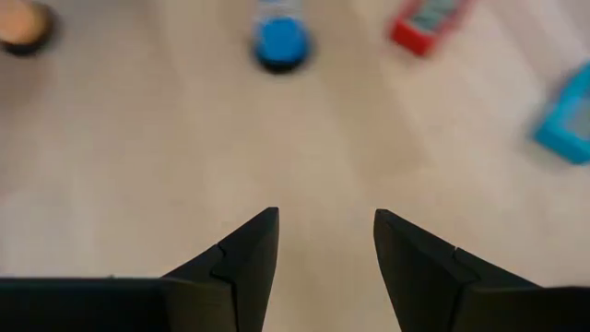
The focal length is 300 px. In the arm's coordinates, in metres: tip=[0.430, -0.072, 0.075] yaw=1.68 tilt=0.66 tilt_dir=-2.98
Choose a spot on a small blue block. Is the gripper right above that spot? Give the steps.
Small blue block: at (556, 135)
Going straight down, the gripper lands at: (320, 238)
Gap right in the picture: about 0.147 m
Gap up in the picture: about 0.060 m
Picture right, in the arm's axes = (cos(yaw), sin(yaw)) = (cos(1.68), sin(1.68)) = (-0.109, 0.994)
Picture up, in the arm's axes = (-sin(yaw), cos(yaw)) = (-0.994, -0.109)
Move = gap right * picture right + gap up * picture up = 0.147 * (-0.109, 0.994) + 0.060 * (-0.994, -0.109) = (-0.076, 0.140) m
Target = tip + move = (0.430, -0.072) + (-0.076, 0.140) = (0.354, 0.068) m
Distance to move = sqrt((-0.076)^2 + 0.140^2) = 0.159 m
Lined up (within 0.02 m)? 0.159 >= 0.02, so no
